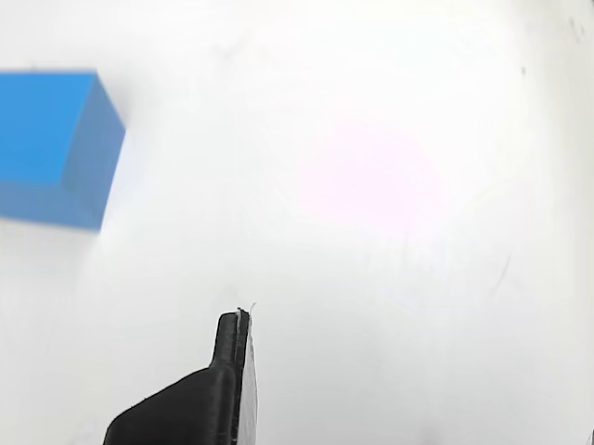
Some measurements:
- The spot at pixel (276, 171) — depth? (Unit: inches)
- 10.0 in, roughly.
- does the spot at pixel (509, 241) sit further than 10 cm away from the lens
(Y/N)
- Y
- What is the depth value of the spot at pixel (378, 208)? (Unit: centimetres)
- Depth: 24.9 cm.
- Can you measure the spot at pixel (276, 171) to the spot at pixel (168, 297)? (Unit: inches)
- My estimate is 2.6 in.
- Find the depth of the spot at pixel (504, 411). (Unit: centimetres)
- The spot at pixel (504, 411) sits about 22.2 cm away.
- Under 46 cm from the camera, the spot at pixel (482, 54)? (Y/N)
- Y
